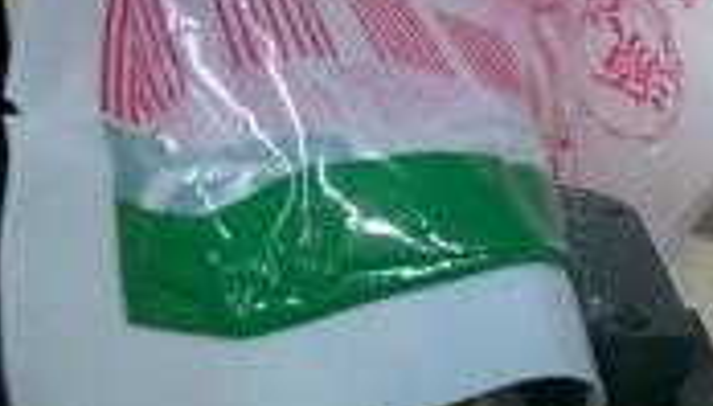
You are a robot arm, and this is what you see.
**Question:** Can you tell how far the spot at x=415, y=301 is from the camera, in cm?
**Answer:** 8.1 cm

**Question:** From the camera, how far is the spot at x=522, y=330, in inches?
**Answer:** 3.1 in

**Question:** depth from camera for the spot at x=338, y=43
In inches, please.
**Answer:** 3.6 in

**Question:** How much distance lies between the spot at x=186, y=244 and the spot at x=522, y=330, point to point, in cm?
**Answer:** 3.2 cm

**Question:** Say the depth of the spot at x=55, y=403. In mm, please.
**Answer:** 80 mm

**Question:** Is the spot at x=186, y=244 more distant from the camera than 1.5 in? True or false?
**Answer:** True

